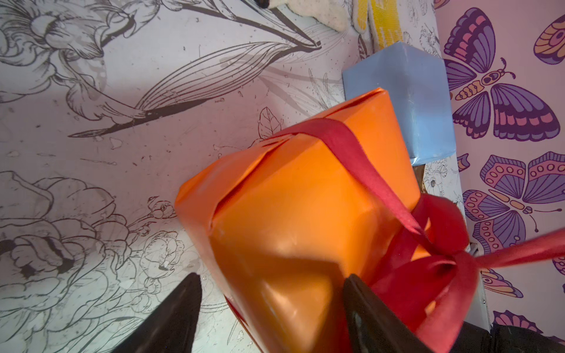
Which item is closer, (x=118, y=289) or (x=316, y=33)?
(x=118, y=289)

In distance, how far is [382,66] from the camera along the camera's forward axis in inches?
9.39

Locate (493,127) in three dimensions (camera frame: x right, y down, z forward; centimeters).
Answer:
(54.1, -10.6, 48.6)

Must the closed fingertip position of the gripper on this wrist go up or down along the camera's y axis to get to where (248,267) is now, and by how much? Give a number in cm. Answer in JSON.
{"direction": "up", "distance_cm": 1.8}

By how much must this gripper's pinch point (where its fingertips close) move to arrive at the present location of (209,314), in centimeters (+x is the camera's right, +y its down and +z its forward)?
(-5.4, 6.0, 7.0)

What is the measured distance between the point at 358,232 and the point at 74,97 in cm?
19.6

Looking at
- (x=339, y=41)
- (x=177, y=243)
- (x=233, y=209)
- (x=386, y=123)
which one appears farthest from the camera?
(x=339, y=41)

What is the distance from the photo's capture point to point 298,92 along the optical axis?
0.782 ft

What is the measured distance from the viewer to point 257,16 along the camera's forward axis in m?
0.216

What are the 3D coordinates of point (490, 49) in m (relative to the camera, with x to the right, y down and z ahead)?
(0.521, -0.278, 0.473)

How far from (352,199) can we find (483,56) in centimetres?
67.0

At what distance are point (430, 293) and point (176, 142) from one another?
189mm

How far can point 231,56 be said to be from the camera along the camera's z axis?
19.5 cm

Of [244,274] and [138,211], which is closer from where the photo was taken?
[244,274]

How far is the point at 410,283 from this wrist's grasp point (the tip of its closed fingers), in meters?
0.072

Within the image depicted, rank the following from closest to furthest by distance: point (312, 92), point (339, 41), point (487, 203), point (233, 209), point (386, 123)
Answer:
point (233, 209)
point (386, 123)
point (312, 92)
point (339, 41)
point (487, 203)

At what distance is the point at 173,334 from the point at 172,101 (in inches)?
5.96

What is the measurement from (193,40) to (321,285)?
0.204m

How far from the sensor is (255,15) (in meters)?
0.214

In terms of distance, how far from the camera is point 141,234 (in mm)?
145

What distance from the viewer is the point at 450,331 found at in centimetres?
8.5

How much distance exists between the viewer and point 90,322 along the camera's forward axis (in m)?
0.127

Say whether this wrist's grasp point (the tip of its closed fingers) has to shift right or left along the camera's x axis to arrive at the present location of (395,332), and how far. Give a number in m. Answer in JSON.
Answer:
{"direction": "right", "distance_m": 0.037}

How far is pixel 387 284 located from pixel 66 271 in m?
0.191

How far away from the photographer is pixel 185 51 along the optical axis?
17.3cm

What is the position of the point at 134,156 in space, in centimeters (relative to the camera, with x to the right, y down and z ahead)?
(-10.3, -1.2, 14.7)

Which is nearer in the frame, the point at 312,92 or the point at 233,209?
the point at 233,209
